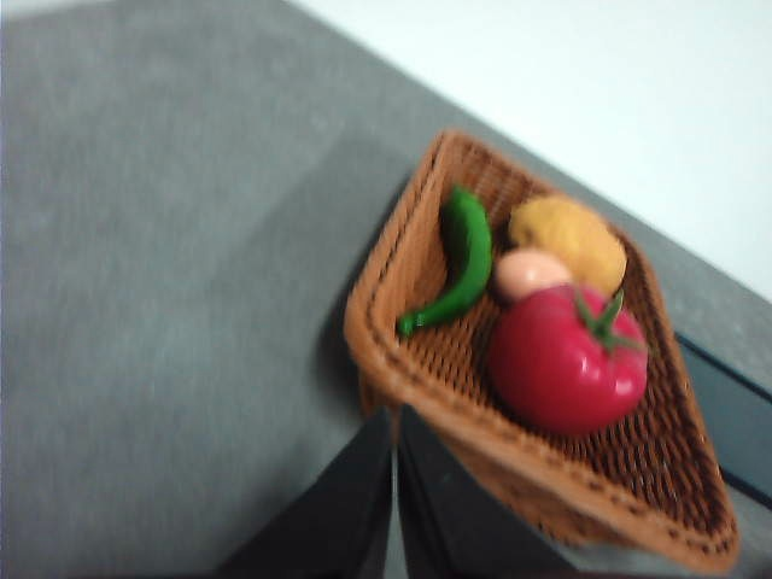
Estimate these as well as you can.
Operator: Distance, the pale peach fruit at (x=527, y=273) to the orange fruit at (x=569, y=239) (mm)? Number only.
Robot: 53
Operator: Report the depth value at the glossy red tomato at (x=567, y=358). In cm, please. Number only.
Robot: 27
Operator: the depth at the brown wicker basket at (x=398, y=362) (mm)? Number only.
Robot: 211
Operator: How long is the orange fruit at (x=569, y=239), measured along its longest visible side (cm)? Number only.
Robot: 9
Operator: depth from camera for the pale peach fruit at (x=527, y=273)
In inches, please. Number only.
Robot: 14
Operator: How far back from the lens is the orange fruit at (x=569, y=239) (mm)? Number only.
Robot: 389
